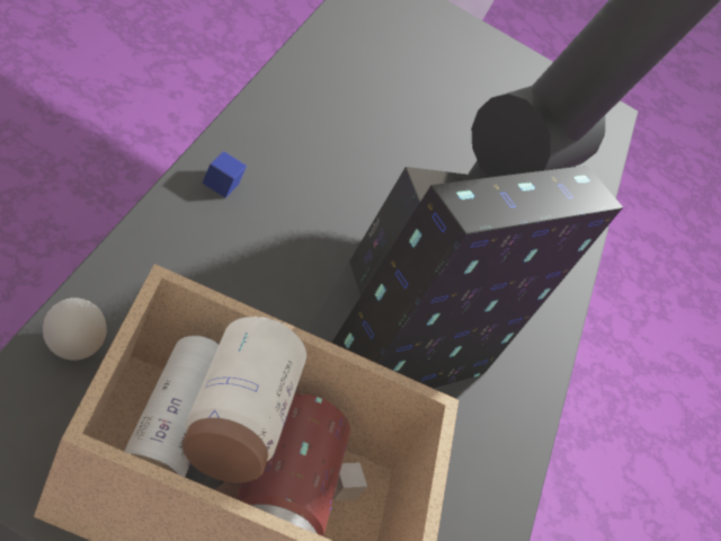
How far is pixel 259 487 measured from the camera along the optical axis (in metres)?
0.817

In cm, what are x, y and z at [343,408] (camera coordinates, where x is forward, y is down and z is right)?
(92.7, 12.9, -1.6)

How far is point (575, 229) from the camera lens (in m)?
0.920

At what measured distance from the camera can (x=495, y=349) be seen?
107.2 centimetres

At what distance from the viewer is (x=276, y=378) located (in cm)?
79.4

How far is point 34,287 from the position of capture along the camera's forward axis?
1.766m

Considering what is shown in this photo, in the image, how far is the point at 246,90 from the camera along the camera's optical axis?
50.67 inches

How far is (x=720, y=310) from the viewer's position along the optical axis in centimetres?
259.2

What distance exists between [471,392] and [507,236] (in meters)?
0.285

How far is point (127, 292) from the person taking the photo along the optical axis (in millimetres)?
989

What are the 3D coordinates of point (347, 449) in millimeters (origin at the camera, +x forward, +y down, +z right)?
(965, 174, -13)

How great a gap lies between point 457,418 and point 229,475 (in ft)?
1.128

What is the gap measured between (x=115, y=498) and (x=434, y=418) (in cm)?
30.2

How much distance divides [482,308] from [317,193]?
0.328 metres

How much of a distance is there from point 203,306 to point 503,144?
40.4cm

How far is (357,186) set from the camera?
1.249 meters

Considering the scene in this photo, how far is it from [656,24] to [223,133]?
1.711ft

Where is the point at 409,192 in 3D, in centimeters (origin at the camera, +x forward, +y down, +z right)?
(103.7, -8.2, 5.1)

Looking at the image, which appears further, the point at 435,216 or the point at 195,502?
the point at 435,216
